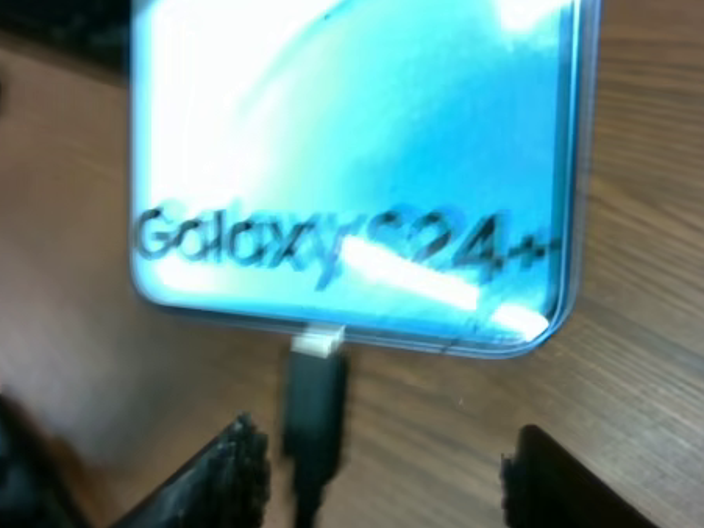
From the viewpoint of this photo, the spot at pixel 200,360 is 37.1 centimeters away.
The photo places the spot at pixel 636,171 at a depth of 29.2 centimeters.
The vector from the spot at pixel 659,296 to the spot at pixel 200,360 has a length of 30.0 centimeters.
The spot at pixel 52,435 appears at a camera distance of 40.2 centimeters.
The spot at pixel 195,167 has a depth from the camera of 8.3 centimeters.
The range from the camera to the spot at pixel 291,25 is 7.6 centimeters.
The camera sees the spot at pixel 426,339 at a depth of 7.0 centimeters.
